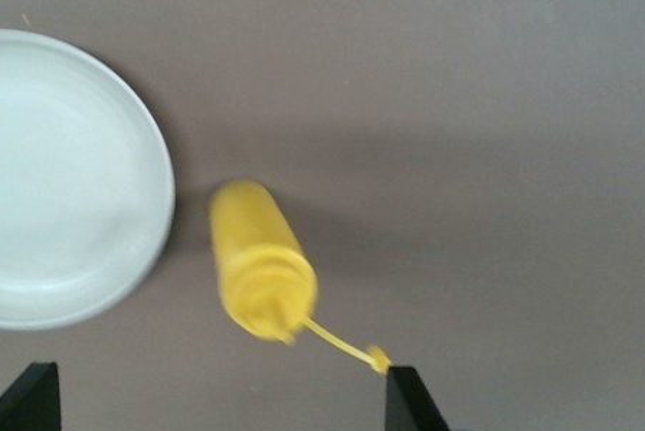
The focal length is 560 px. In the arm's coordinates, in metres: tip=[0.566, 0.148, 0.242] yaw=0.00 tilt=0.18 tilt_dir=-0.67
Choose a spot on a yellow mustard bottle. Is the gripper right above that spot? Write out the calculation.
Yellow mustard bottle: at (259, 260)
Where the gripper would land: (197, 181)
Offset right in the image ≈ 0.026 m
Offset up in the image ≈ -0.010 m
Image right, in the arm's axes = (cos(yaw), sin(yaw)) = (cos(0.00), sin(0.00)) = (1.000, 0.000)
Image up, in the arm's axes = (-sin(yaw), cos(yaw)) = (0.000, 1.000)
Move = offset right × image right + offset up × image up = 0.026 × (1.000, 0.000) + (-0.010) × (0.000, 1.000) = (0.026, -0.010) m
New position = tip + move = (0.566, 0.148) + (0.026, -0.010) = (0.592, 0.138) m
Length of the move = √(0.026² + (-0.010)²) = 0.028 m
Lined up (within 0.02 m)? 0.028 ≥ 0.02, so no
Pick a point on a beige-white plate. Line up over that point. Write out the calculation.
Beige-white plate: at (10, 179)
Where the gripper would land: (197, 181)
Offset right in the image ≈ -0.125 m
Offset up in the image ≈ 0.009 m
Image right, in the arm's axes = (cos(yaw), sin(yaw)) = (cos(0.00), sin(0.00)) = (1.000, 0.000)
Image up, in the arm's axes = (-sin(yaw), cos(yaw)) = (0.000, 1.000)
Move = offset right × image right + offset up × image up = -0.125 × (1.000, 0.000) + 0.009 × (0.000, 1.000) = (-0.125, 0.009) m
New position = tip + move = (0.566, 0.148) + (-0.125, 0.009) = (0.441, 0.157) m
Length of the move = √((-0.125)² + 0.009²) = 0.125 m
Lined up already (within 0.02 m)? 0.125 ≥ 0.02, so no
